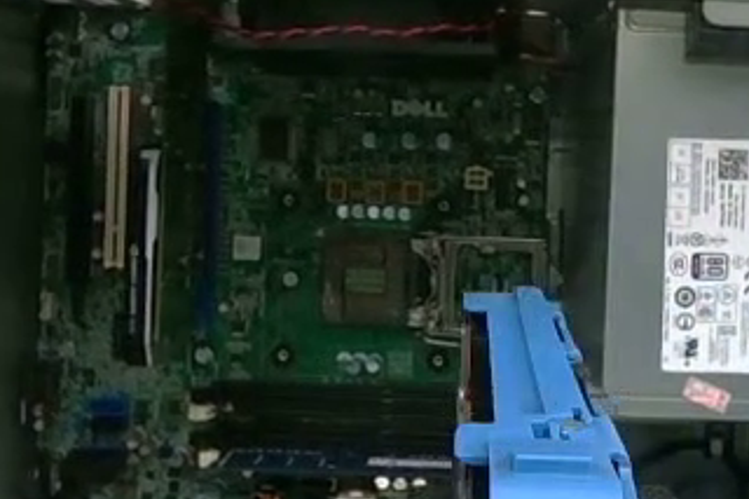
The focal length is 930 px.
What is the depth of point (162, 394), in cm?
44.6
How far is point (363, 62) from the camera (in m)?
0.358
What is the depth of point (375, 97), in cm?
44.6
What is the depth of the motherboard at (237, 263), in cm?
44.8
